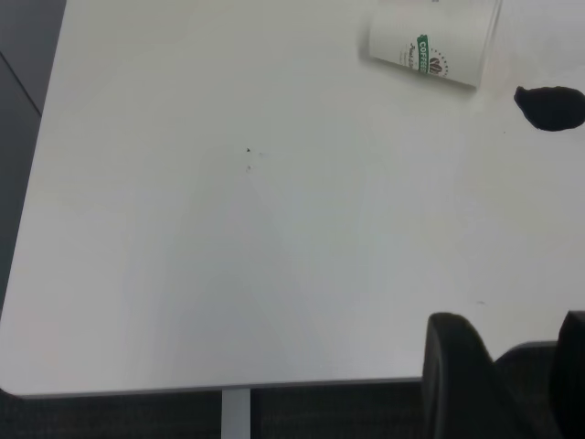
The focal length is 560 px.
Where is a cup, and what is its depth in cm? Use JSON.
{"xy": [430, 47], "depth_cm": 57.3}
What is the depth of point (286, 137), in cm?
57.4
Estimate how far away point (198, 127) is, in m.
0.58
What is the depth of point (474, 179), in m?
0.55
